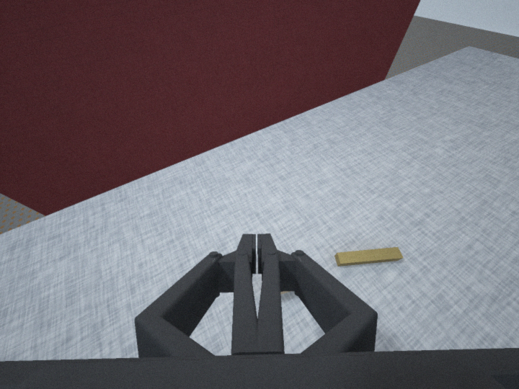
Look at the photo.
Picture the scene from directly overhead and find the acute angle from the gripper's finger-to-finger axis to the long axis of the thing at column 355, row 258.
3 deg.

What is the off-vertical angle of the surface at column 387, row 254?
90 deg.

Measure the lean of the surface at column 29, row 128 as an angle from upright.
0 deg.

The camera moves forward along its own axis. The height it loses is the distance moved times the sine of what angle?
54 deg.

